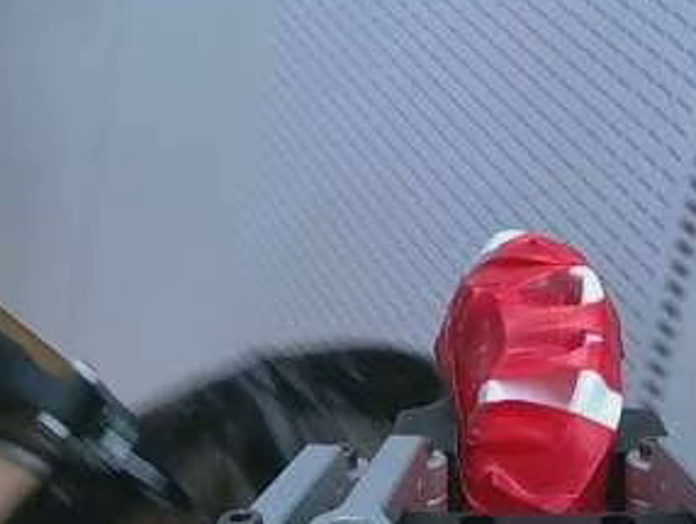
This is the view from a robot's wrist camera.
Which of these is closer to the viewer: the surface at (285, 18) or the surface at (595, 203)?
the surface at (595, 203)

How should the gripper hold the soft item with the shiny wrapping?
Gently, without squeezing hard

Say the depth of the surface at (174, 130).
about 1196 mm

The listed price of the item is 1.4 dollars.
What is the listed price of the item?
1.4 dollars

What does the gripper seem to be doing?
Holding or moving a red and white item

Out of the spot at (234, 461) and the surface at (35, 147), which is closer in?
the spot at (234, 461)

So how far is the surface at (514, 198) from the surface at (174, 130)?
about 602 mm

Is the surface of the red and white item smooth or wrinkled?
Its surface is wrinkled.

